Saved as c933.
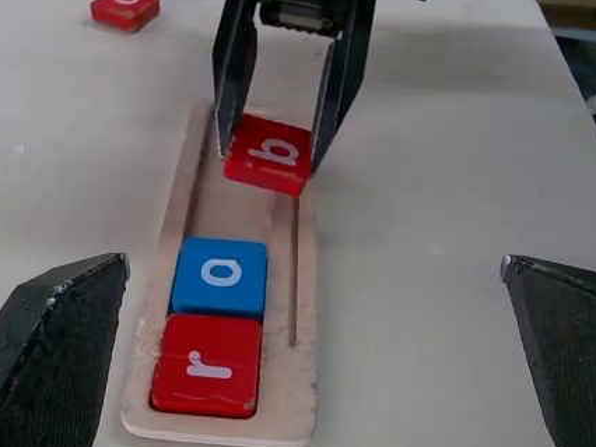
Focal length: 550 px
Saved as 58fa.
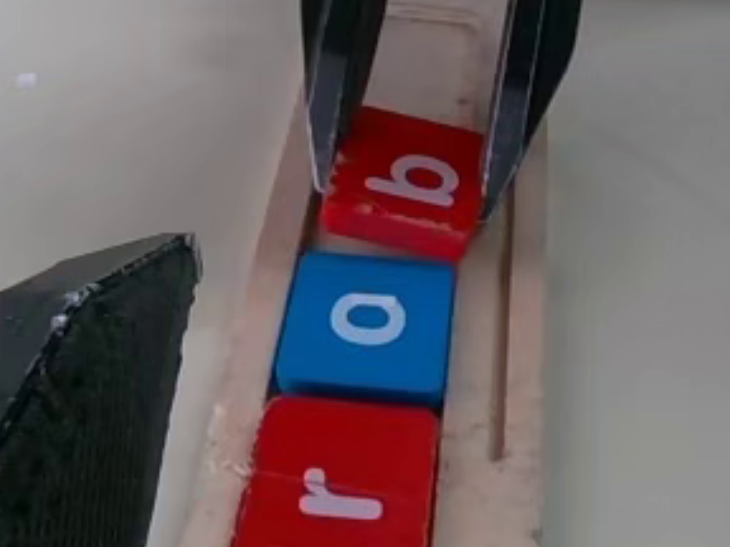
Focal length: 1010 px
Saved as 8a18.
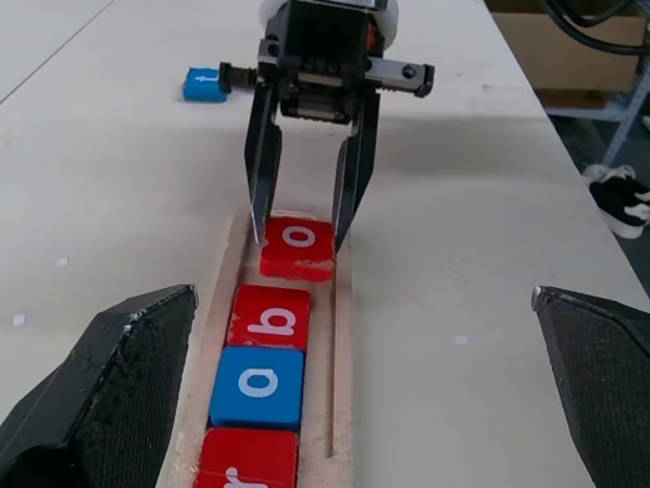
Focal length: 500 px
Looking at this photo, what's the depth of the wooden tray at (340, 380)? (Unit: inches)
roughly 7.3 inches
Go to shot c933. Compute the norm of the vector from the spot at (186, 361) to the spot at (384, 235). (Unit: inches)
roughly 3.8 inches
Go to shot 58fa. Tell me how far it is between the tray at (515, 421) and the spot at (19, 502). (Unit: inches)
roughly 5.0 inches
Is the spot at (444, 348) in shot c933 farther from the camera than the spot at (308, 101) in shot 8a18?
no
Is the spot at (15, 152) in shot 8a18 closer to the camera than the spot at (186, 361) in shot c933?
no
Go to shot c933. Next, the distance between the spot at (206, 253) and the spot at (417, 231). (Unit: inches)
roughly 3.5 inches
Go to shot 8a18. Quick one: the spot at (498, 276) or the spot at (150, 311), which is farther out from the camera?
the spot at (498, 276)
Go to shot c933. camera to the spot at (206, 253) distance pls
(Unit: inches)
roughly 7.8 inches
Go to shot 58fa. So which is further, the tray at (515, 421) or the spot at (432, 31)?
the spot at (432, 31)
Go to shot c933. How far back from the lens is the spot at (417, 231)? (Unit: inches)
roughly 9.1 inches
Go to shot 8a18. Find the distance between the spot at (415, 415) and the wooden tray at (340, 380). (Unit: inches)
roughly 1.2 inches
